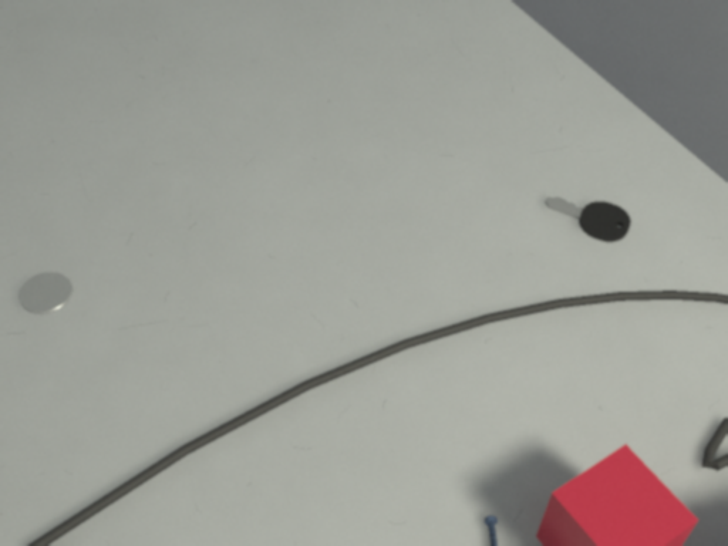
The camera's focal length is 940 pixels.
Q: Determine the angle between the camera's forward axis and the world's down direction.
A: 40 deg.
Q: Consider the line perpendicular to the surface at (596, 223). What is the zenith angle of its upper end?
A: 0 deg.
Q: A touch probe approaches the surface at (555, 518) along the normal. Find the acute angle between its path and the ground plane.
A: 0 deg.
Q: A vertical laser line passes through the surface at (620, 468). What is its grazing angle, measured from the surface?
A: 90 deg.
